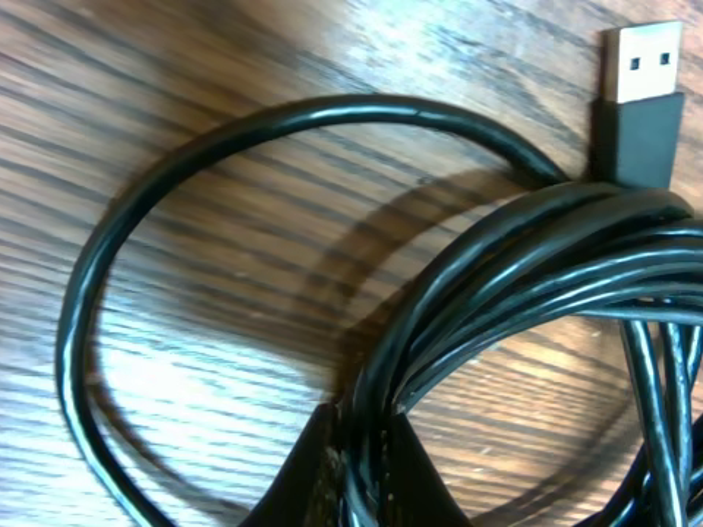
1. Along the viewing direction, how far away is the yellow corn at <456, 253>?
This photo doesn't show any yellow corn.
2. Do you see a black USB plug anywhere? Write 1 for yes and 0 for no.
1
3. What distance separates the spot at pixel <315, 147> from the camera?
Maybe 8.6 centimeters.
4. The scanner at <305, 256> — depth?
I'd need a view that shows the scanner, and this one doesn't.
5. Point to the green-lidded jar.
I'd need a view that shows the green-lidded jar, and this one doesn't.
